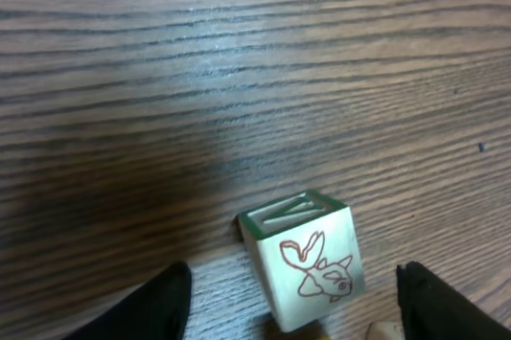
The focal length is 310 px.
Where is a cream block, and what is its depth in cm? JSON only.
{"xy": [306, 268], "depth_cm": 9.0}
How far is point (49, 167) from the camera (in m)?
0.090
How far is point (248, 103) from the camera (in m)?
0.108
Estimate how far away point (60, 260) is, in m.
0.094
